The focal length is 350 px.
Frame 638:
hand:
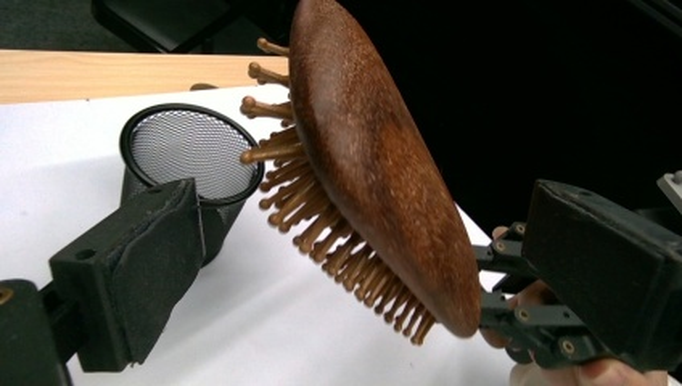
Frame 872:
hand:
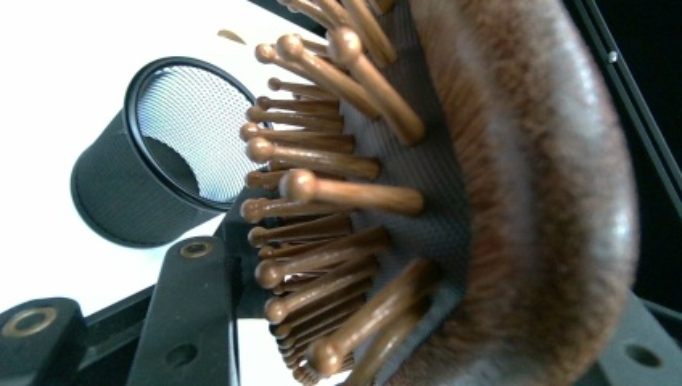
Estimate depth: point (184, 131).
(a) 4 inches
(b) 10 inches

b

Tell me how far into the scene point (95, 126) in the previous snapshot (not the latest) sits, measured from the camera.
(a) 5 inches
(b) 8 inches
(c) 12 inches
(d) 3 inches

c

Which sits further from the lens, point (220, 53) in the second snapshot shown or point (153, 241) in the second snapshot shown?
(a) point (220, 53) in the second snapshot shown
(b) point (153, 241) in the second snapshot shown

a

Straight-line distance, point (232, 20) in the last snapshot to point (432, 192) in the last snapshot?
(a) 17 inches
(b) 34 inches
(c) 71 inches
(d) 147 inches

a

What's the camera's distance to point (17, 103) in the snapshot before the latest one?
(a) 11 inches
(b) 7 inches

a

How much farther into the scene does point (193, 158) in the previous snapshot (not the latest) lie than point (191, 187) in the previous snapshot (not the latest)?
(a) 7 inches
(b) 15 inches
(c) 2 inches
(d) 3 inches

a

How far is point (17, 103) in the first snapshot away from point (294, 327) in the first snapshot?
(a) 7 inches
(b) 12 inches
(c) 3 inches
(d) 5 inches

b

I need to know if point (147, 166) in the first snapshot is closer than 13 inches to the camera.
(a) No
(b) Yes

b

